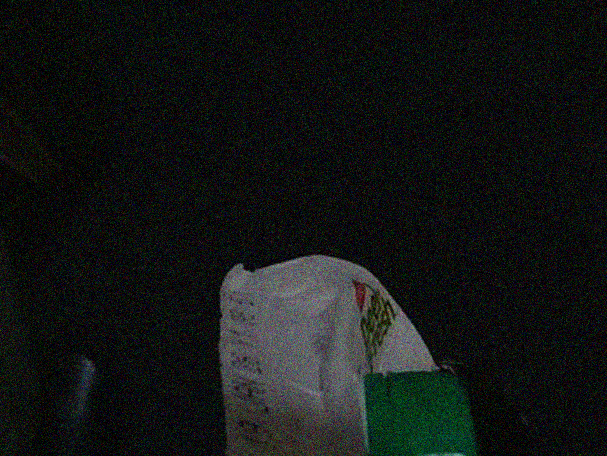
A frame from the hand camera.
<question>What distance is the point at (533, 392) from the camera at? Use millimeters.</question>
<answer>534 millimetres</answer>
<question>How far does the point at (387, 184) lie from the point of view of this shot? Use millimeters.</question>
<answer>564 millimetres</answer>
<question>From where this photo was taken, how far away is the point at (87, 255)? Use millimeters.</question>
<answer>523 millimetres</answer>
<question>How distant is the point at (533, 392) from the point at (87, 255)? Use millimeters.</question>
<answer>354 millimetres</answer>
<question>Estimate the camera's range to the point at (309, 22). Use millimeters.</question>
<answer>593 millimetres</answer>
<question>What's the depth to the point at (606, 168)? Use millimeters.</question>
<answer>587 millimetres</answer>
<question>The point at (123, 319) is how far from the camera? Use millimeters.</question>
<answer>515 millimetres</answer>
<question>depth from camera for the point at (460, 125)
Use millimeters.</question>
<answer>583 millimetres</answer>
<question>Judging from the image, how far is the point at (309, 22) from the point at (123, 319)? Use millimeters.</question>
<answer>284 millimetres</answer>
